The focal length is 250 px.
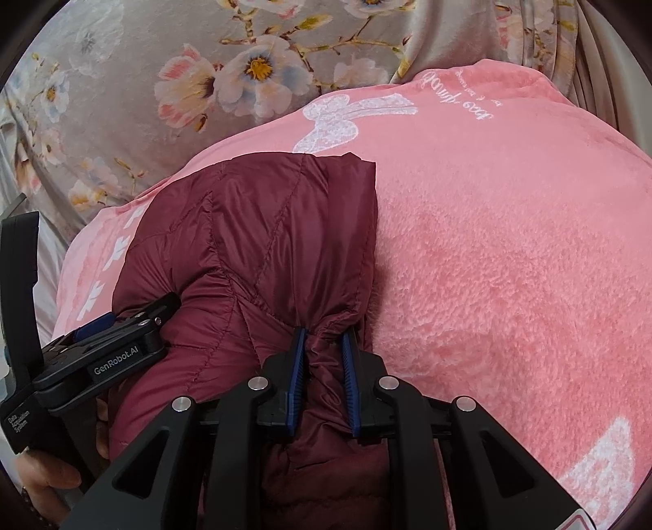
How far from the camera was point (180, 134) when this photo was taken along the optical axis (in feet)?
1.612

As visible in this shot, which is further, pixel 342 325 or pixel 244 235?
pixel 244 235

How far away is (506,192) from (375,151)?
0.528 feet

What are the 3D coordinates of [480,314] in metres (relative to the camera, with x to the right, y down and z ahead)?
(0.078, 0.020, 0.112)

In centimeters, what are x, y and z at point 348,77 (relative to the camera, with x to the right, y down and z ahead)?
(4.7, -45.5, 45.4)

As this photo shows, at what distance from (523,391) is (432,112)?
374mm

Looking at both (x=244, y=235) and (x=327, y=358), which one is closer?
(x=327, y=358)

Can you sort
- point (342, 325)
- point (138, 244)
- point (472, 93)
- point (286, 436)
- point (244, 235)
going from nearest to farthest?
point (286, 436), point (342, 325), point (244, 235), point (138, 244), point (472, 93)

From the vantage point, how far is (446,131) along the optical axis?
0.253 meters

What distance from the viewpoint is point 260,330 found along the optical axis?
118mm

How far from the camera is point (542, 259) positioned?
4.51 inches

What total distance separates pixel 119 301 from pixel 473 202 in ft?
1.001

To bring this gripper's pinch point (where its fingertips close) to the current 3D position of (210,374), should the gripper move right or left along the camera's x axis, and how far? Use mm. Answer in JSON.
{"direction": "left", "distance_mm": 56}

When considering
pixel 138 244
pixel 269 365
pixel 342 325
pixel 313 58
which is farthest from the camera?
pixel 313 58

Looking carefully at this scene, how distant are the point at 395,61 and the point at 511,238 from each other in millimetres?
535

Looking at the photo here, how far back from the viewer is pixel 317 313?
11.3 cm

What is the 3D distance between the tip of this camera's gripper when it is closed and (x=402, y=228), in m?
0.097

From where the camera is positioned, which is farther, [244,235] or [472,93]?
[472,93]

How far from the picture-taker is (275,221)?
0.411 feet

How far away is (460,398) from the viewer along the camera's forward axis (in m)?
0.065

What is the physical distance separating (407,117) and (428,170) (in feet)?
0.532

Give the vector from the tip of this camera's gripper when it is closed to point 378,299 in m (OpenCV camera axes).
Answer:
(0.028, -0.022, 0.014)

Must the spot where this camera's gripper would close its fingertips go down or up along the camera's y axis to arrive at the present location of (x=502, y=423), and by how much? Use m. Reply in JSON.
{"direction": "down", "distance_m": 0.026}

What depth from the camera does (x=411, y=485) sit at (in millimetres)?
38

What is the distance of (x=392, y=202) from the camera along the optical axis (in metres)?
0.197

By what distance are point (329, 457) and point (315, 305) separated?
0.065 metres

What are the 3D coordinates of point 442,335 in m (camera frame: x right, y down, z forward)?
(0.056, 0.030, 0.113)
